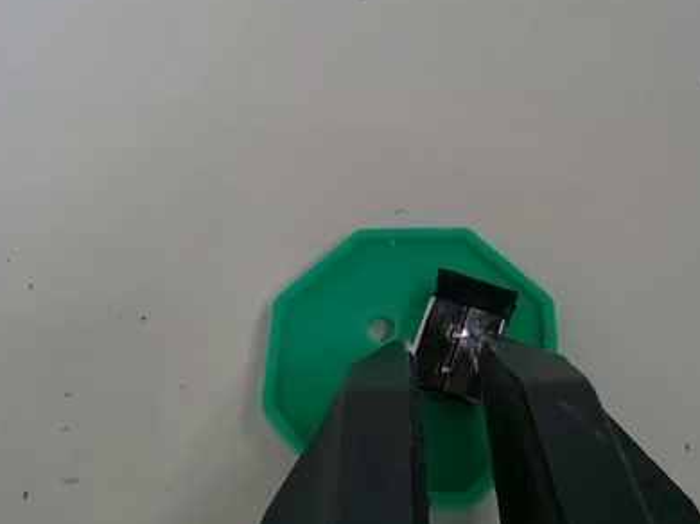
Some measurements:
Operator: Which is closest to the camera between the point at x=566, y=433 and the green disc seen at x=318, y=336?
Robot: Going with the point at x=566, y=433.
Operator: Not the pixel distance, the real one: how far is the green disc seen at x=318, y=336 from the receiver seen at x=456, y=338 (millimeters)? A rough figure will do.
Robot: Roughly 23 mm.
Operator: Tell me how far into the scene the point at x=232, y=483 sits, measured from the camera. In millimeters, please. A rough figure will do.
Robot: 114 mm.
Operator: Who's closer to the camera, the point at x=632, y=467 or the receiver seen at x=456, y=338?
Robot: The point at x=632, y=467 is closer.
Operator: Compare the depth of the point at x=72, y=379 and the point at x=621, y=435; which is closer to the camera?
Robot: I'd say the point at x=621, y=435.
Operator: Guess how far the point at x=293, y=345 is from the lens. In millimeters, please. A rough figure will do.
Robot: Roughly 117 mm.
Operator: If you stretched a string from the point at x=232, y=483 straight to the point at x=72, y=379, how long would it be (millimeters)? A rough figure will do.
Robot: Roughly 37 mm in a straight line.
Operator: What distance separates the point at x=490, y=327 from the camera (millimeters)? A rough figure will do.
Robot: That's 109 mm.
